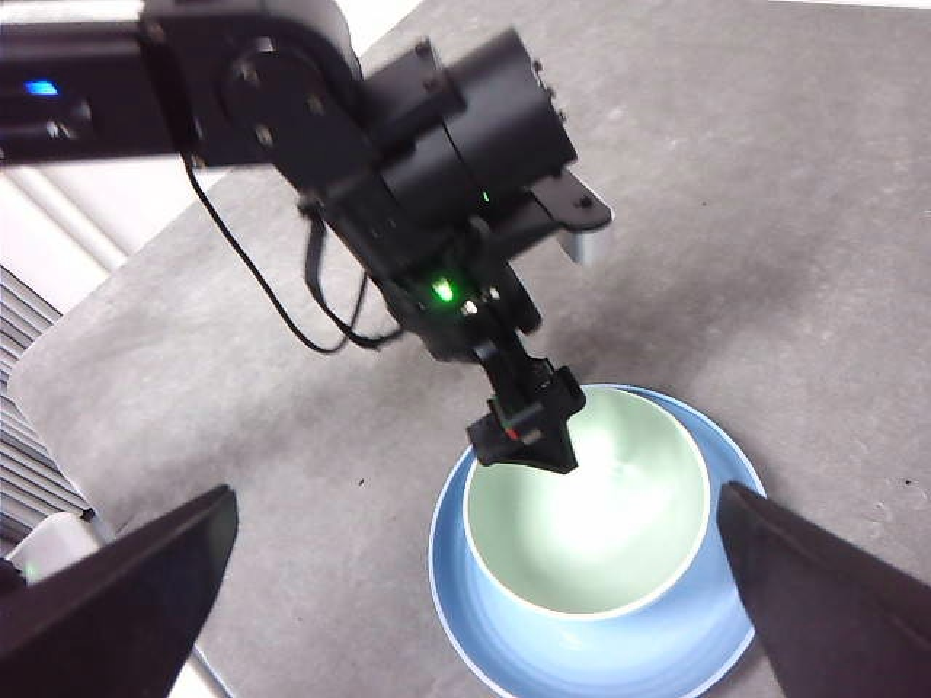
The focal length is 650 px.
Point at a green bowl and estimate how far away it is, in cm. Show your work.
Position in the image: (592, 541)
Edge pixels: (495, 581), (692, 442)
Span in the image = sqrt((692 - 495)**2 + (581 - 442)**2) = 241 px
Physical span ~ 13.5 cm
Depth = focal length * physical span / span in the image = 650 * 13.5 / 241 = 36.4 cm
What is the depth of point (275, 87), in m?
0.219
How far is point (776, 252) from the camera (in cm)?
47.6
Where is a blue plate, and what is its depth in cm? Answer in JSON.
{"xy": [666, 650], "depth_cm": 34.8}
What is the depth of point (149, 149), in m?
0.229
